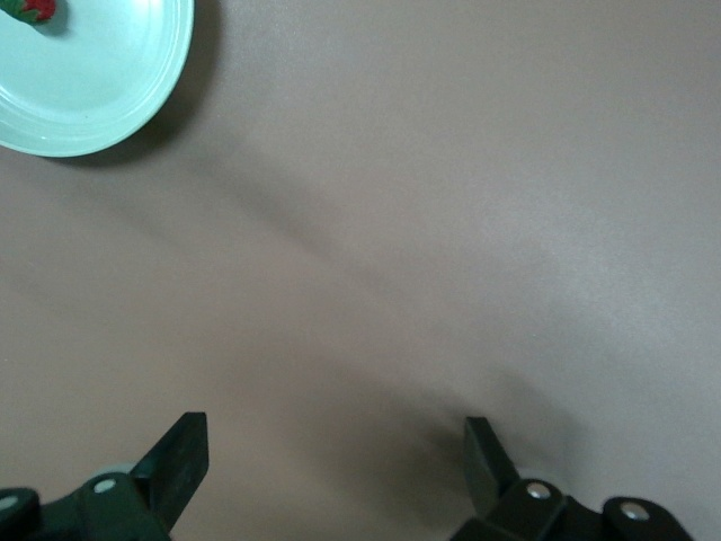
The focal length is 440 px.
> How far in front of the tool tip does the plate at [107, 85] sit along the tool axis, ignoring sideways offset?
The along-axis distance from the fingertips to the plate at [107, 85] works out to 0.141 meters.
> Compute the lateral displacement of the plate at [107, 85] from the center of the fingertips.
The TCP must translate sideways to align with the plate at [107, 85], by 0.162 meters to the left.
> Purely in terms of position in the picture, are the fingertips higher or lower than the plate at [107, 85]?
The fingertips are lower in the picture.
